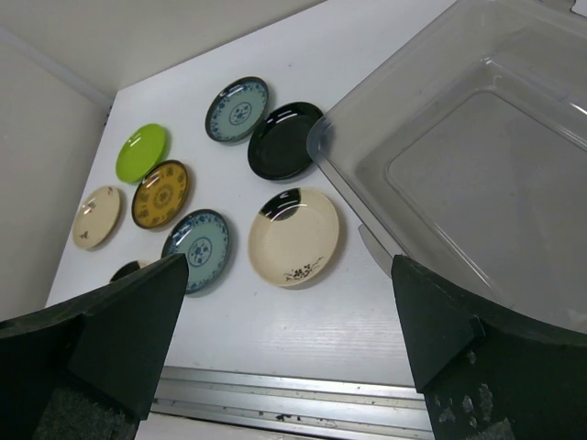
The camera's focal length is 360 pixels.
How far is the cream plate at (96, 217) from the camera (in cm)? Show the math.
Real size ≈ 14.9 cm
Edges: (81, 248), (112, 186)
Size in the image = √((112 - 81)² + (248 - 186)²) = 69 px
Distance = focal length · real size / size in the image = 360 · 14.9 / 69 = 77.7 cm
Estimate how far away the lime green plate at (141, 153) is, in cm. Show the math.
Real size ≈ 15.1 cm
Edges: (118, 176), (164, 129)
Size in the image = √((164 - 118)² + (176 - 129)²) = 66 px
Distance = focal length · real size / size in the image = 360 · 15.1 / 66 = 82.4 cm
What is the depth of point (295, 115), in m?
0.627
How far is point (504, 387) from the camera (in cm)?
6.7
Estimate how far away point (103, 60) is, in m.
0.903
